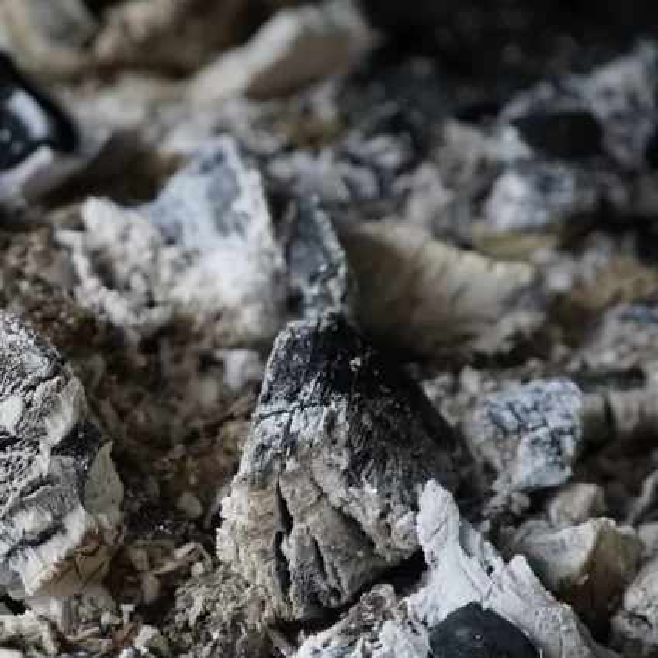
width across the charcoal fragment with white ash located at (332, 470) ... 0.029 meters
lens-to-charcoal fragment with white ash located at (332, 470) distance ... 0.265 meters
